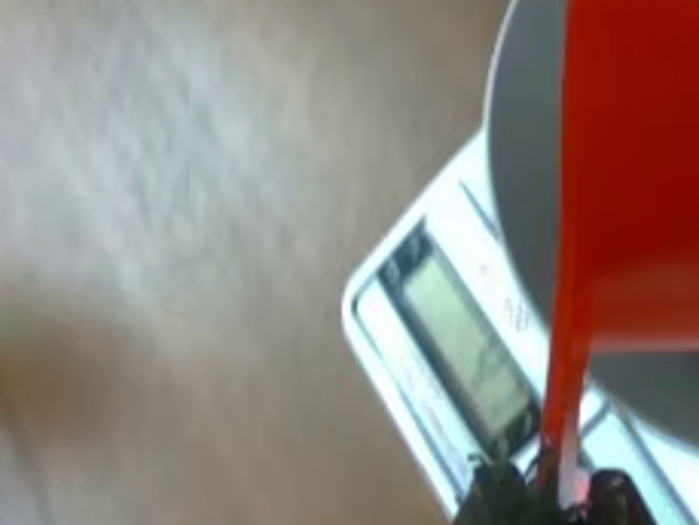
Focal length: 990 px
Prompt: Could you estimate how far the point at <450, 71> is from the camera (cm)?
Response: 30.3

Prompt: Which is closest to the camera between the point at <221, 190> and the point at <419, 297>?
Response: point at <419, 297>

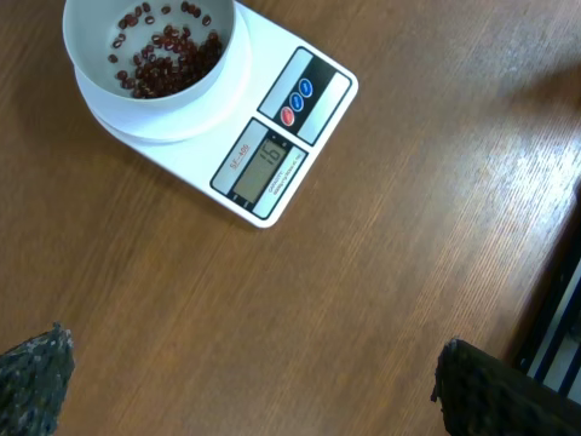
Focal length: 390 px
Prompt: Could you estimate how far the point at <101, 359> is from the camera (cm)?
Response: 31.6

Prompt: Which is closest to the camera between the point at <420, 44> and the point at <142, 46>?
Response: point at <142, 46>

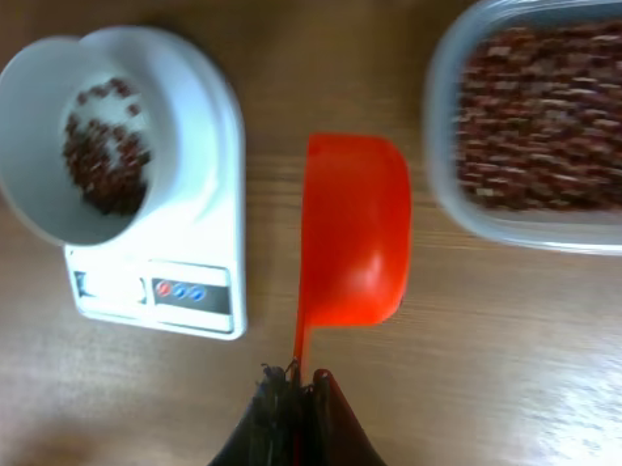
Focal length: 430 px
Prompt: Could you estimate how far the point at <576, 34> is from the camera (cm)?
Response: 20.5

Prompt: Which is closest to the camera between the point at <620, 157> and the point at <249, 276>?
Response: point at <620, 157>

